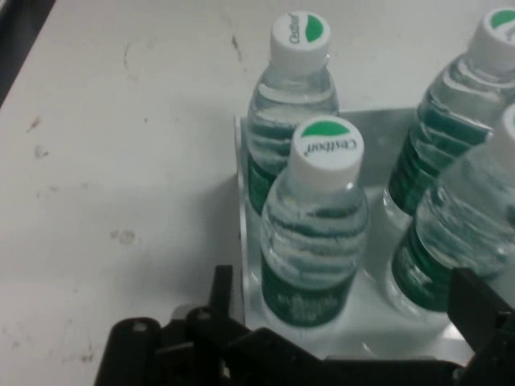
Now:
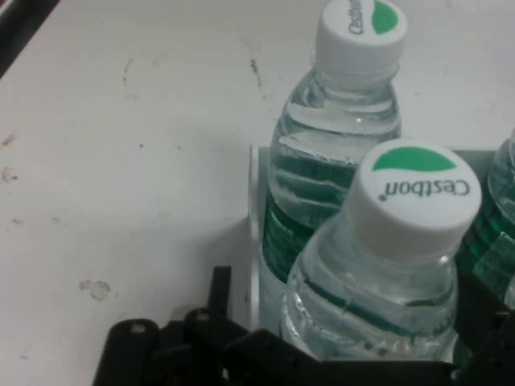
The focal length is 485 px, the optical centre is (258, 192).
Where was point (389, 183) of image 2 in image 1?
[309, 144]
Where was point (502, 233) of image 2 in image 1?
[420, 170]
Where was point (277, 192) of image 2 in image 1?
[254, 152]
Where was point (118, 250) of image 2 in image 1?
[137, 206]
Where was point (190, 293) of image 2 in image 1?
[196, 234]
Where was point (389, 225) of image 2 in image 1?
[311, 169]
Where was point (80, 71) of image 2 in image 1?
[85, 58]
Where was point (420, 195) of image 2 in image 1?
[327, 150]
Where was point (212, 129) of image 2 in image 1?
[202, 102]
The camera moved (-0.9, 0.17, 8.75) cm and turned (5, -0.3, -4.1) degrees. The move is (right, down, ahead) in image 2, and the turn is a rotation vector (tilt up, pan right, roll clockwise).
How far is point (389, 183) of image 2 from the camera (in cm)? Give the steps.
Match in image 1: (309, 144)
Lens distortion: small
Corrected for the turn = (309, 144) rotated by (-5, 0.3, 4.1) degrees = (313, 190)
Shift in x = 313 - 389 = -76 px
Pixels from centre = 313 - 258 = 55 px
Depth = (focal length · move right - pixels from centre · move ahead) / shift = (485 · (-0.9) - 55 · 8.75) / (-76) = (-436.5 - 481.25) / (-76) = -917.75 / (-76) = 12.1 cm
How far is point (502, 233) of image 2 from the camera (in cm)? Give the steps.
Match in image 1: (420, 170)
Lens distortion: small
Corrected for the turn = (420, 170) rotated by (-5, 0.3, 4.1) degrees = (423, 224)
Shift in x = 423 - 502 = -79 px
Pixels from centre = 423 - 258 = 165 px
Depth = (focal length · move right - pixels from centre · move ahead) / shift = (485 · (-0.9) - 165 · 8.75) / (-79) = (-436.5 - 1443.75) / (-79) = -1880.25 / (-79) = 23.8 cm
